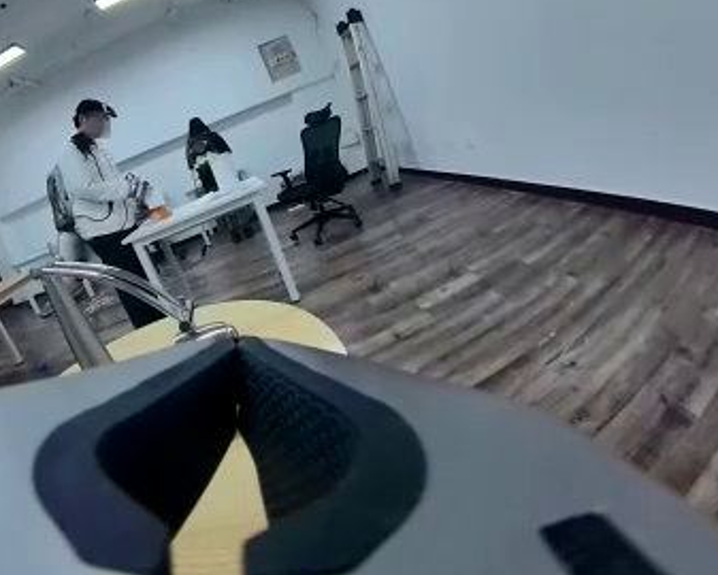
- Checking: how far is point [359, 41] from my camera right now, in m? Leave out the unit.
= 2.74
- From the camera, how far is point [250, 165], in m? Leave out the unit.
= 3.86
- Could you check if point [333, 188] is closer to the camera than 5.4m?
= Yep
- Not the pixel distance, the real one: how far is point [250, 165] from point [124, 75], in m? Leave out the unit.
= 2.20
